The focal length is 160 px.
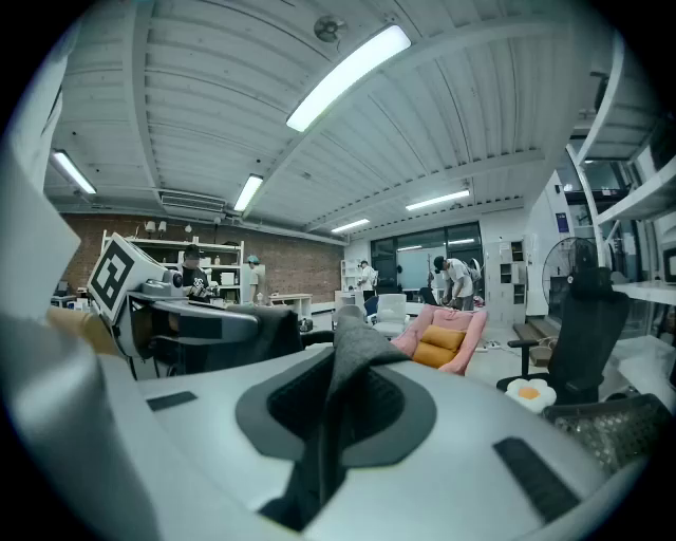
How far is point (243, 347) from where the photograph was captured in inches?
5.44

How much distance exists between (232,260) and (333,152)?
3.382 meters

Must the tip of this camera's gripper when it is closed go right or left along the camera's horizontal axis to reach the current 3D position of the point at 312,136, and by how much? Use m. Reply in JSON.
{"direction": "left", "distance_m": 0.319}

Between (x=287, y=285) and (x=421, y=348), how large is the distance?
418.6cm

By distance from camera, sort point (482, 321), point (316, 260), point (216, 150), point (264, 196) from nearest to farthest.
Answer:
point (482, 321)
point (216, 150)
point (264, 196)
point (316, 260)

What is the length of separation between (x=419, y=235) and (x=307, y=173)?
148.87 inches

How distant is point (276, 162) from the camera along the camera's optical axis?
198.2 centimetres

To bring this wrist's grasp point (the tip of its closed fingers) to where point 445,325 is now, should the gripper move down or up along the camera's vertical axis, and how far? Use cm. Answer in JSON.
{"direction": "down", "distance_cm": 44.1}

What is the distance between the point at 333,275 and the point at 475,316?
5.199 m

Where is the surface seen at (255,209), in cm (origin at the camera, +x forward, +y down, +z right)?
(363.1, -153.5, -220.0)

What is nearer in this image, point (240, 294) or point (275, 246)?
point (240, 294)

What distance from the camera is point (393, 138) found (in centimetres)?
171.0

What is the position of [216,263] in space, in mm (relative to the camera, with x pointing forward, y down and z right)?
(2905, -137, -2691)

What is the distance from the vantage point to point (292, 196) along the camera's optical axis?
3154 mm

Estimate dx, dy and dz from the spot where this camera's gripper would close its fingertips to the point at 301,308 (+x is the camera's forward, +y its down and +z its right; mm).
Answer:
(4403, 1057, -1160)

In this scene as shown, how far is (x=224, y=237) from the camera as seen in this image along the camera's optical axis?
11.391ft

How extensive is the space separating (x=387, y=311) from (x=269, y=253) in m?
3.549

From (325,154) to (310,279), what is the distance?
389.7 cm

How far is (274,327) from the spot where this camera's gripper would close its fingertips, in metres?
0.080

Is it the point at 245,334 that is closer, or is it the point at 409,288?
the point at 245,334

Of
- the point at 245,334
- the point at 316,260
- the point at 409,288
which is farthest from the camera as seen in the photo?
the point at 316,260

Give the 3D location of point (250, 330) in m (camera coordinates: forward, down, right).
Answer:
(0.141, 0.060, -0.090)

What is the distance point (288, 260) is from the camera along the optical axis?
4774 mm

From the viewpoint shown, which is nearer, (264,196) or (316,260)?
(264,196)

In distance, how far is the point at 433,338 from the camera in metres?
1.169

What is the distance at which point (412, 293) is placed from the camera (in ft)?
15.794

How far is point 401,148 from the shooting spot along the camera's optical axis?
6.124 feet
